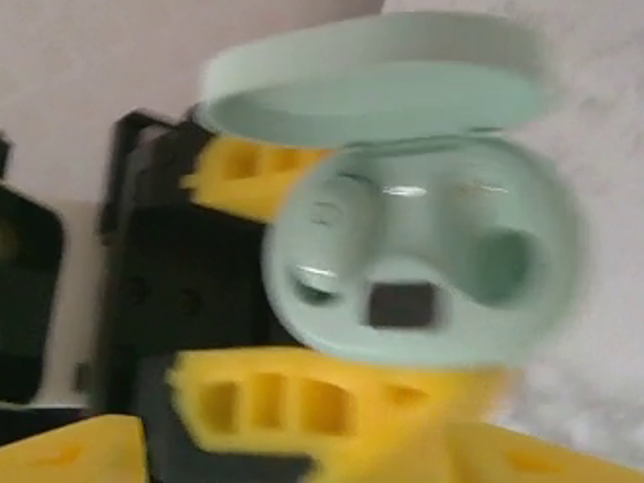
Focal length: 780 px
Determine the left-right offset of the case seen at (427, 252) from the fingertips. right by 2cm
